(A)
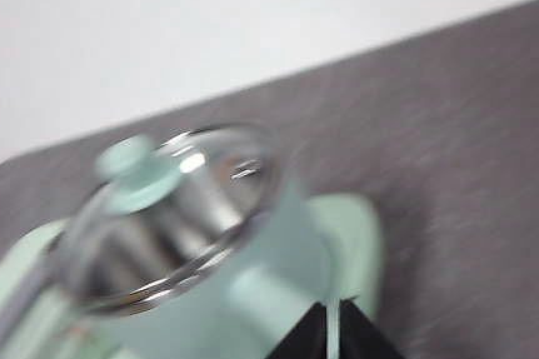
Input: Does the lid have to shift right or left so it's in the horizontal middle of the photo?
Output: right
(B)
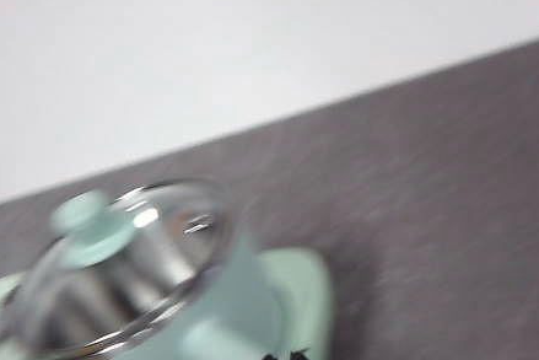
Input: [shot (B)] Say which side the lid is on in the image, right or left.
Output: left
